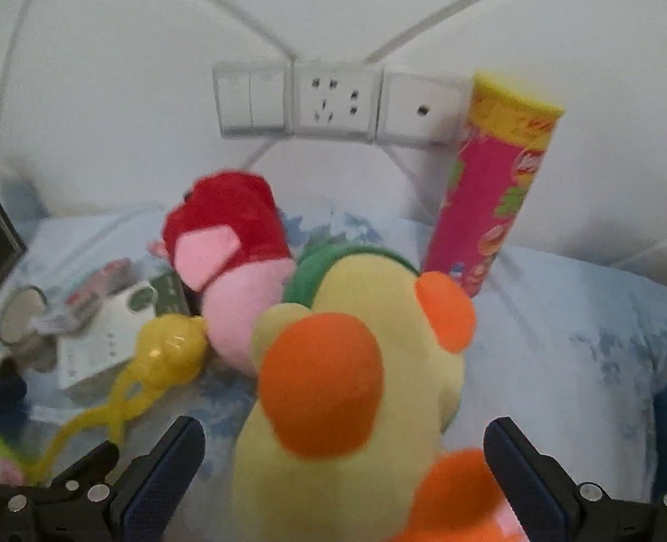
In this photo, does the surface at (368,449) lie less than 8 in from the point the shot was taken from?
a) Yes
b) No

a

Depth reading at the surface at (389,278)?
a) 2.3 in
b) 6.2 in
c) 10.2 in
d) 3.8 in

b

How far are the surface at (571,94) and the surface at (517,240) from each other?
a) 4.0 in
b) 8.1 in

b

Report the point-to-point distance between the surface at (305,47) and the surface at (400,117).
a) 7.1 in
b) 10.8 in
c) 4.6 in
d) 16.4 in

c

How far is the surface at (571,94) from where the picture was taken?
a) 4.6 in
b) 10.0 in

b

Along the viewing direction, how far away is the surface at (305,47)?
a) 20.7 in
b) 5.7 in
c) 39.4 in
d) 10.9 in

d

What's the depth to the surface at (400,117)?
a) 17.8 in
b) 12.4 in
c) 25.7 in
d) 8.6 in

b

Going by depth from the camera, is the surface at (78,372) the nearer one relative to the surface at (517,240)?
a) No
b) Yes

b

